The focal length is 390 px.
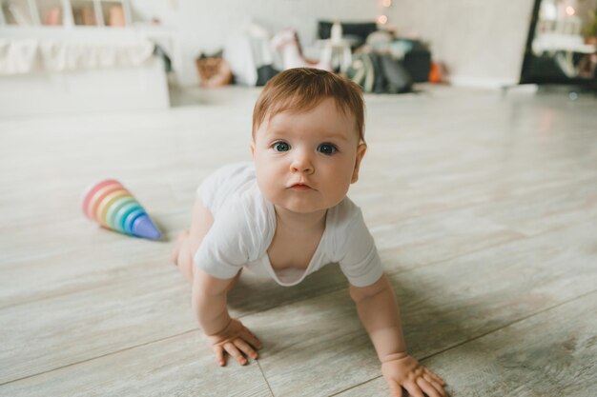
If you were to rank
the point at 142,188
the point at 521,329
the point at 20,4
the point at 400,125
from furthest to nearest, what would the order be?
1. the point at 20,4
2. the point at 400,125
3. the point at 142,188
4. the point at 521,329

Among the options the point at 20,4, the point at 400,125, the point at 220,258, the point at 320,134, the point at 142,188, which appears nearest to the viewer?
the point at 320,134

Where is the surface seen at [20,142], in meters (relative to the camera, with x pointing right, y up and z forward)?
(-1.45, 0.29, 2.03)

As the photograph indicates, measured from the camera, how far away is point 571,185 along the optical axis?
1.42 metres

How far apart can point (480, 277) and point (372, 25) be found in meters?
5.49

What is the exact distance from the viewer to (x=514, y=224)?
1.10 metres

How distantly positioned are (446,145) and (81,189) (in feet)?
5.61

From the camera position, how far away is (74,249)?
3.10 feet

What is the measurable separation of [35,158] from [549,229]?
200 centimetres

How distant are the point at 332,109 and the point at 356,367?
0.40m

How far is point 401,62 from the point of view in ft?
16.6

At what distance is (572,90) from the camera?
14.2 ft

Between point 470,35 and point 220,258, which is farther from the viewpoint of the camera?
point 470,35

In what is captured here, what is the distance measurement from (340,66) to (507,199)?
13.5 feet

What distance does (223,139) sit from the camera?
2098 millimetres

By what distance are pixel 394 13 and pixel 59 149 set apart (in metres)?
5.75

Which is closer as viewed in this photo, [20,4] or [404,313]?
[404,313]

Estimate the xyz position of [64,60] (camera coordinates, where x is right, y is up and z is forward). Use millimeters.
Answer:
(-1623, 959, 2689)

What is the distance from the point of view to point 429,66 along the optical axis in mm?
5246

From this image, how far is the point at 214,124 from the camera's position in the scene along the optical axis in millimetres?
2486

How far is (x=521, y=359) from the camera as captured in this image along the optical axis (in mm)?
623

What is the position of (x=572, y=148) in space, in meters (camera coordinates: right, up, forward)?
(1.39, 0.26, 1.97)

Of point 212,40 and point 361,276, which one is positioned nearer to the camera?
point 361,276
